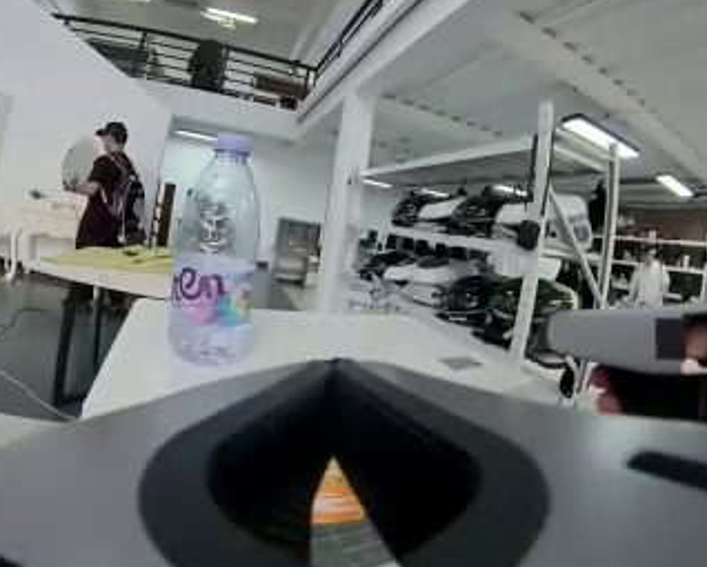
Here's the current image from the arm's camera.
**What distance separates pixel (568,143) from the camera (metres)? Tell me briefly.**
Depth: 1.17 metres.

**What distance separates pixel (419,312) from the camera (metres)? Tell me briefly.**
Depth: 1.83 metres.

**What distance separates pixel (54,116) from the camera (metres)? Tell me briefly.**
Depth: 2.24 metres.

